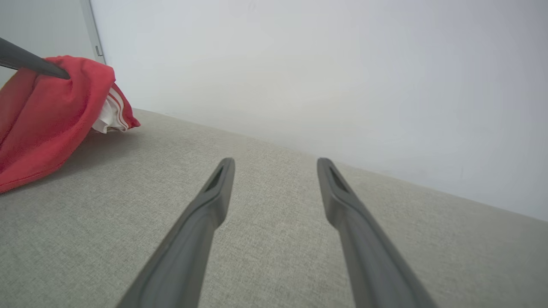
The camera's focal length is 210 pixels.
Operator: How much distance lies between the white striped sleeve near column 112, row 115 and the garment near column 47, row 116, point to point in cm? Reply in plain English.
Robot: Close to 7 cm.
Operator: Let me know the depth of the pale wall near column 320, row 64. (in cm) Reply in plain English.
Robot: The pale wall near column 320, row 64 sits about 48 cm away.
Operator: Work out how far the garment near column 47, row 116 is from the camera's viewpoint. (in cm) Reply in plain English.
Robot: About 23 cm.
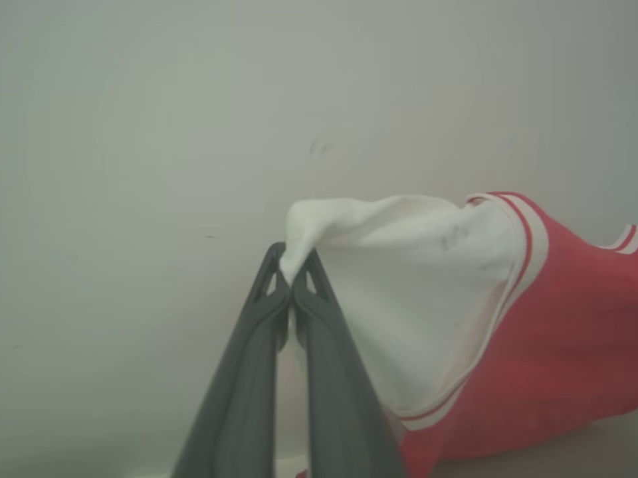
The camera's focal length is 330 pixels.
Operator: How much distance lies between the surface at column 242, row 89 and the surface at column 228, row 58, point to point in cm? Reply in plain English.
Robot: Close to 3 cm.
Operator: Let me know the depth of the surface at column 246, row 248. (in cm) Reply in plain English.
Robot: The surface at column 246, row 248 sits about 33 cm away.
Operator: Work out how far the surface at column 228, row 58 is from the camera's viewpoint. (in cm) Reply in plain English.
Robot: About 27 cm.
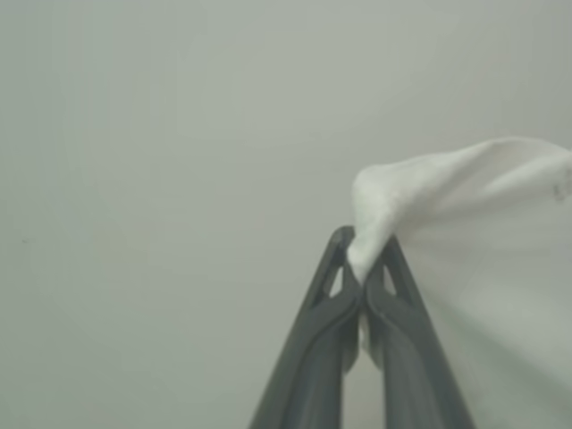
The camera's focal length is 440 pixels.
Operator: How much distance lies between the surface at column 147, row 151 and the pale wall near column 164, row 78, point to point in cm? Reply in plain English.
Robot: Close to 8 cm.
Operator: Let me know the depth of the pale wall near column 164, row 78. (in cm) Reply in plain English.
Robot: The pale wall near column 164, row 78 sits about 53 cm away.
Operator: Work out how far the surface at column 445, row 58 is from the camera's viewpoint. (in cm) Reply in plain English.
Robot: About 53 cm.
